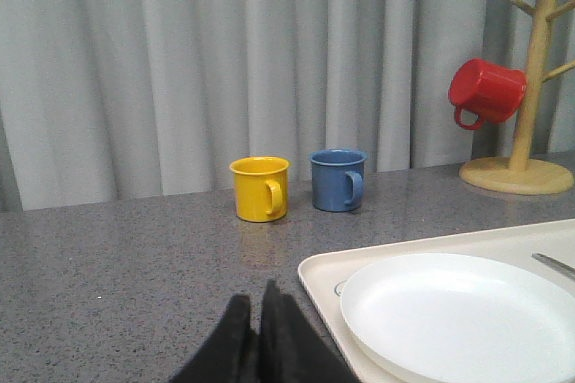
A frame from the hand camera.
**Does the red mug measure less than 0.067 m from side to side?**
no

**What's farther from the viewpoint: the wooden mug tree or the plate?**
the wooden mug tree

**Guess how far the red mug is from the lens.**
0.658 m

